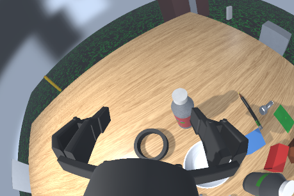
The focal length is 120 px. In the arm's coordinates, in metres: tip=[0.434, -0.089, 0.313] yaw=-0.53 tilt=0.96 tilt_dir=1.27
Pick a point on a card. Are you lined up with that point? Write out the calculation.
Card: pixel (284, 118)
Spot straight below the gripper: (177, 144)
Gap right in the image ≈ 0.353 m
Gap up in the image ≈ -0.004 m
Image right, in the arm's axes = (cos(yaw), sin(yaw)) = (cos(-0.53), sin(-0.53)) = (0.863, -0.506)
Image up, in the arm's axes = (-sin(yaw), cos(yaw)) = (0.506, 0.863)
Move = gap right × image right + gap up × image up = 0.353 × (0.863, -0.506) + (-0.004) × (0.506, 0.863) = (0.303, -0.182) m
New position = tip + move = (0.434, -0.089) + (0.303, -0.182) = (0.737, -0.271) m
Distance to move = √(0.303² + (-0.182)²) = 0.353 m
Lined up (within 0.02 m)? 0.353 ≥ 0.02, so no
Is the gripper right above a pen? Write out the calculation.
Pen: pixel (251, 112)
Spot straight below the gripper: (177, 144)
Gap right in the image ≈ 0.228 m
Gap up in the image ≈ 0.048 m
Image right, in the arm's axes = (cos(yaw), sin(yaw)) = (cos(-0.53), sin(-0.53)) = (0.863, -0.506)
Image up, in the arm's axes = (-sin(yaw), cos(yaw)) = (0.506, 0.863)
Move = gap right × image right + gap up × image up = 0.228 × (0.863, -0.506) + 0.048 × (0.506, 0.863) = (0.221, -0.074) m
New position = tip + move = (0.434, -0.089) + (0.221, -0.074) = (0.655, -0.163) m
Distance to move = √(0.221² + (-0.074)²) = 0.233 m
Lined up (within 0.02 m)? 0.233 ≥ 0.02, so no
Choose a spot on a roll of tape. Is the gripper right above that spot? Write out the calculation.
Roll of tape: pixel (143, 135)
Spot straight below the gripper: (177, 144)
Gap right in the image ≈ -0.098 m
Gap up in the image ≈ 0.031 m
Image right, in the arm's axes = (cos(yaw), sin(yaw)) = (cos(-0.53), sin(-0.53)) = (0.863, -0.506)
Image up, in the arm's axes = (-sin(yaw), cos(yaw)) = (0.506, 0.863)
Move = gap right × image right + gap up × image up = -0.098 × (0.863, -0.506) + 0.031 × (0.506, 0.863) = (-0.069, 0.076) m
New position = tip + move = (0.434, -0.089) + (-0.069, 0.076) = (0.365, -0.013) m
Distance to move = √((-0.069)² + 0.076²) = 0.103 m
Lined up (within 0.02 m)? 0.103 ≥ 0.02, so no
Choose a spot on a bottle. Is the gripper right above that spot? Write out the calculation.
Bottle: pixel (181, 108)
Spot straight below the gripper: (177, 144)
Gap right in the image ≈ 0.030 m
Gap up in the image ≈ 0.052 m
Image right, in the arm's axes = (cos(yaw), sin(yaw)) = (cos(-0.53), sin(-0.53)) = (0.863, -0.506)
Image up, in the arm's axes = (-sin(yaw), cos(yaw)) = (0.506, 0.863)
Move = gap right × image right + gap up × image up = 0.030 × (0.863, -0.506) + 0.052 × (0.506, 0.863) = (0.052, 0.030) m
New position = tip + move = (0.434, -0.089) + (0.052, 0.030) = (0.486, -0.059) m
Distance to move = √(0.052² + 0.030²) = 0.060 m
Lined up (within 0.02 m)? 0.060 ≥ 0.02, so no
